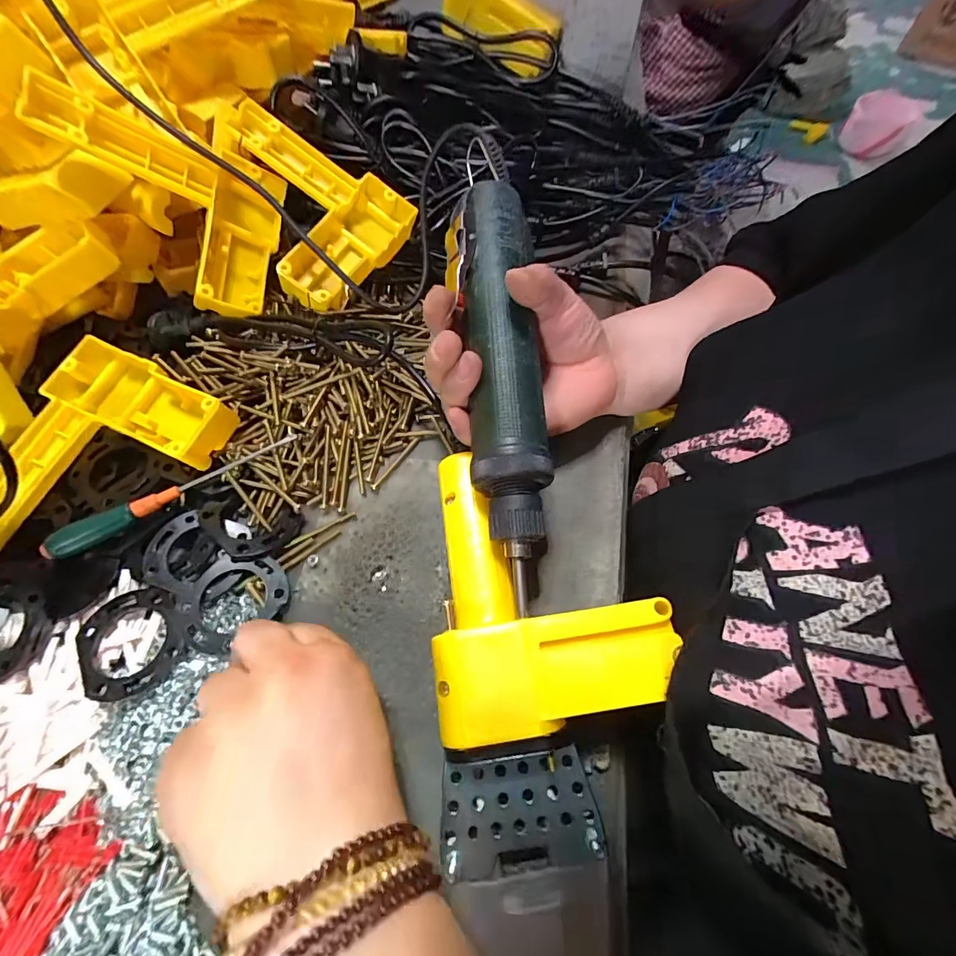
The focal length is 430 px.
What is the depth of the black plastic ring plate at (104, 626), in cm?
24.2
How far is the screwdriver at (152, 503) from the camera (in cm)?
27.0
